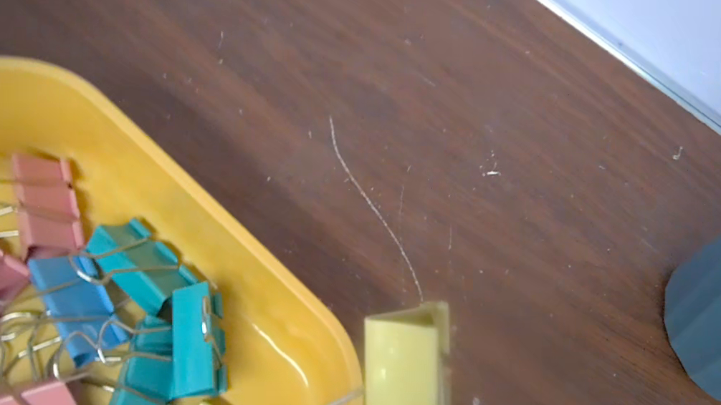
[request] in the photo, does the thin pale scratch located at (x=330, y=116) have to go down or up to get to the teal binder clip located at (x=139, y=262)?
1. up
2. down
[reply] 2
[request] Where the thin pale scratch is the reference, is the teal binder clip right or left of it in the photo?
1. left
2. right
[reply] 1
